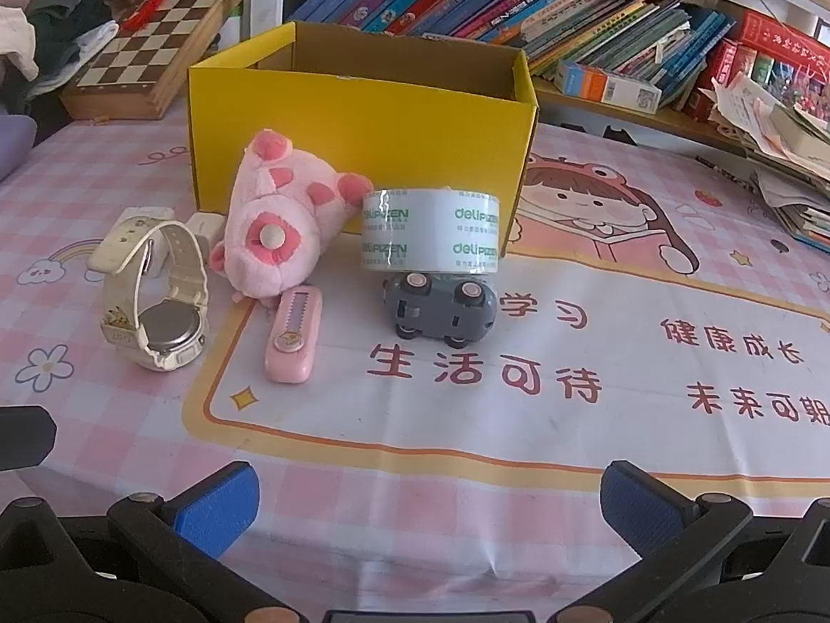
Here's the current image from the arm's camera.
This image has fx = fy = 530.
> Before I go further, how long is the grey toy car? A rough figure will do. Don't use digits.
sixty-two millimetres
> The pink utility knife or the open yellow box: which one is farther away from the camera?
the open yellow box
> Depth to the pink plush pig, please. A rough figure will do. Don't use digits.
two hundred eighty-two millimetres
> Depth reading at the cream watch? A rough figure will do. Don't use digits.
two hundred eighty millimetres
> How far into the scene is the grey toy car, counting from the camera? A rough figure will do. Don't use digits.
two hundred ninety millimetres
